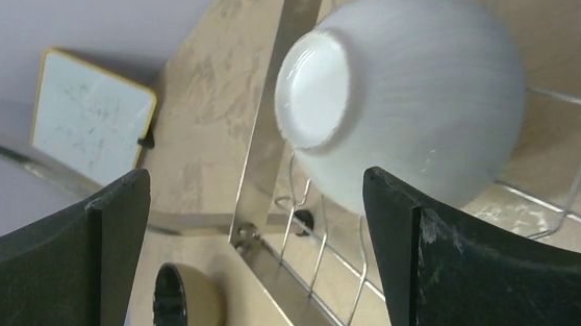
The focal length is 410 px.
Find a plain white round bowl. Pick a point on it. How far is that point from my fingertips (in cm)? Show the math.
Where the fingertips would meet: at (255, 176), depth ≈ 15.0 cm
Plain white round bowl: at (405, 84), depth ≈ 15.6 cm
Ahead = object depth − fingertip depth = 15.6 − 15.0 = 0.6 cm
Right of the fingertips ≈ 5.7 cm
Down from the fingertips ≈ -3.4 cm
Total distance = √(ahead² + right² + down²) = √(0.6² + 5.7² + (-3.4)²) = 6.7 cm
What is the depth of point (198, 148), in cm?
58.4
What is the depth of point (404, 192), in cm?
11.4
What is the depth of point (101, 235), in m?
0.103
